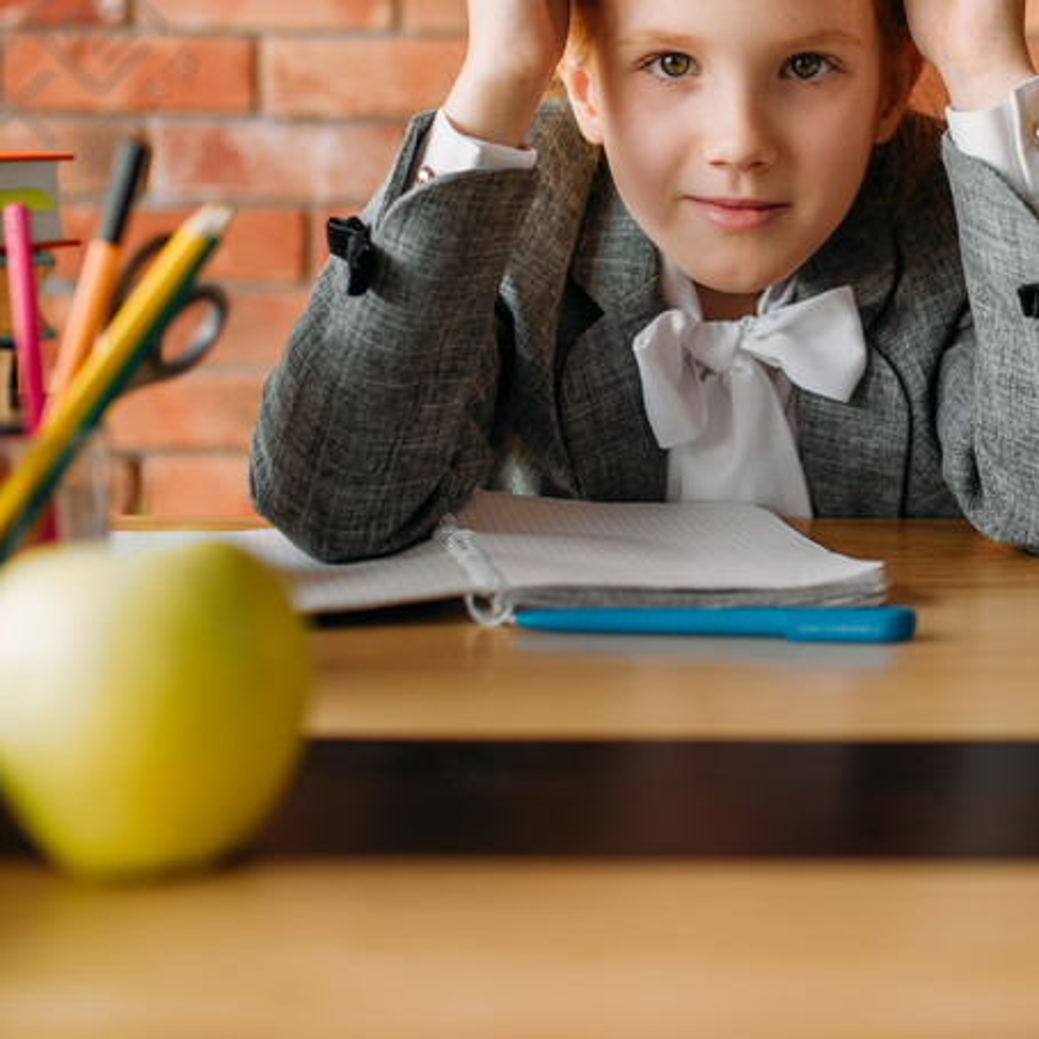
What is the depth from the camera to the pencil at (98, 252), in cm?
62.2
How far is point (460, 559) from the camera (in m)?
0.803
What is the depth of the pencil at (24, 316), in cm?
71.2
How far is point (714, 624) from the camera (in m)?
0.717
